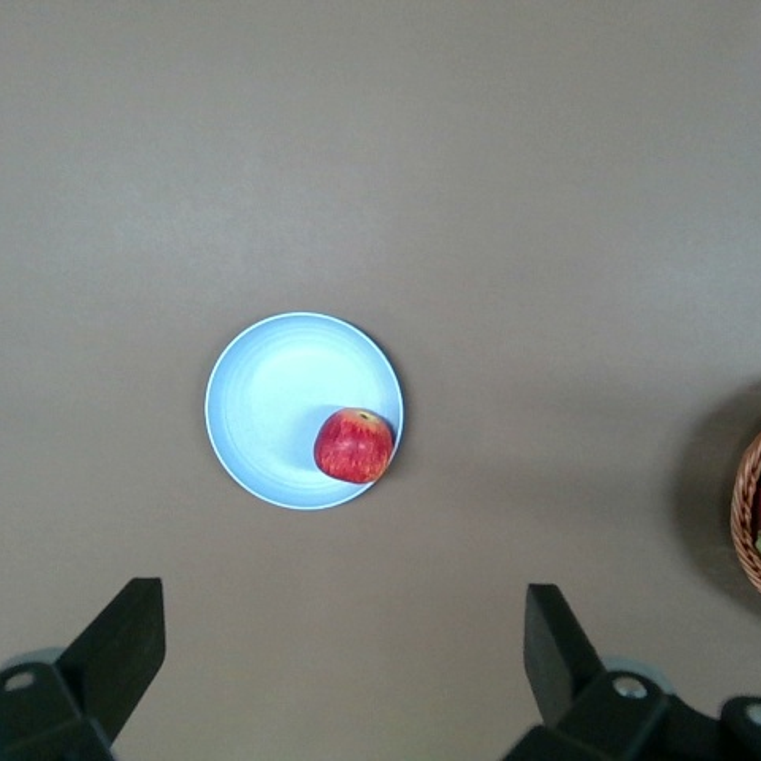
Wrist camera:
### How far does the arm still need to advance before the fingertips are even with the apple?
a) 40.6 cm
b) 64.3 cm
a) 40.6 cm

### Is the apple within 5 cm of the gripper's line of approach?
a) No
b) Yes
b) Yes

